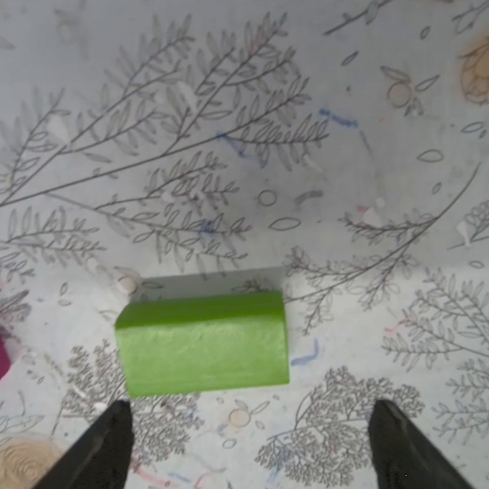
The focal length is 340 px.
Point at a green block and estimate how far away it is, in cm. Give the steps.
Location: (213, 342)
Opposite edges: (118, 352), (286, 336)
Apparent size = √((286 − 118)² + (352 − 336)²) = 169 px
Actual size ≈ 6.0 cm
Depth = focal length × actual size ÷ apparent size = 340 × 6.0 ÷ 169 = 12.1 cm
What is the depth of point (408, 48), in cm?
11.1
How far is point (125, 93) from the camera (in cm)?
11.4
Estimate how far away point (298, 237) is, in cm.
12.7
